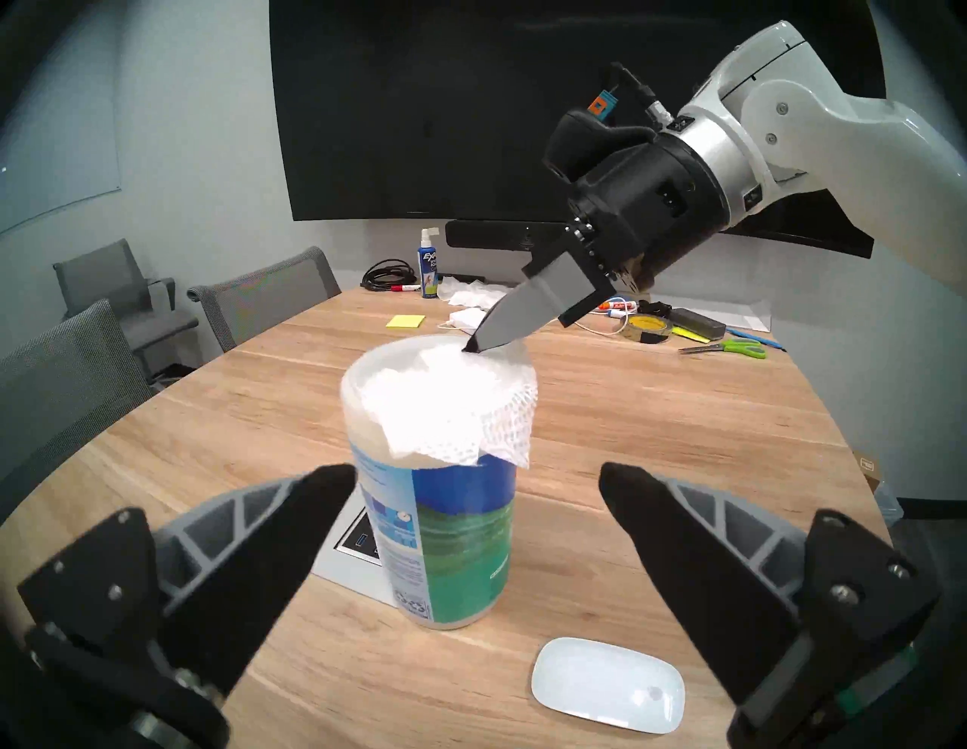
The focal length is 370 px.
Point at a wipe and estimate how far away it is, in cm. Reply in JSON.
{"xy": [451, 408], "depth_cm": 17.7}
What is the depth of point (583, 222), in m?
0.198
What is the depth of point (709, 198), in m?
0.188
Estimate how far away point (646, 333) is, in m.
0.750
